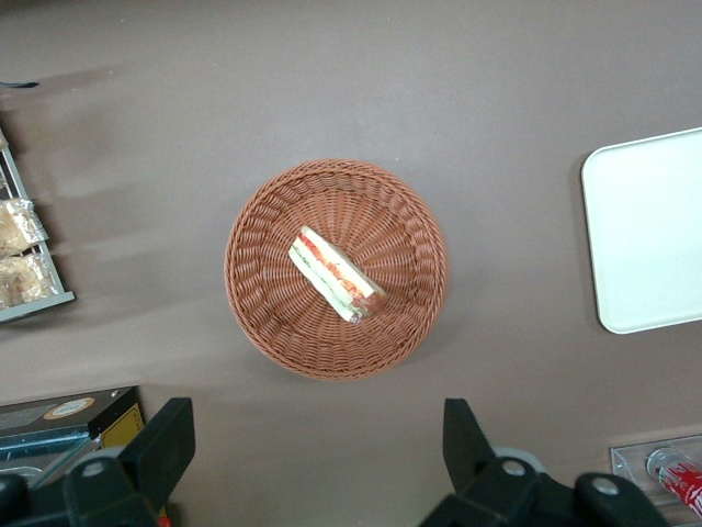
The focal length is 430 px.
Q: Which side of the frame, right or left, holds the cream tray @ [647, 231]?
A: right
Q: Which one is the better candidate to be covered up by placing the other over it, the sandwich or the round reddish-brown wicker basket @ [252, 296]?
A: the sandwich
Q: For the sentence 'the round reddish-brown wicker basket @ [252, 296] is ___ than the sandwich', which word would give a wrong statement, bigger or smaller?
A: smaller
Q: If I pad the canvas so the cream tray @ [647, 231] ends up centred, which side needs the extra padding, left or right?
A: right
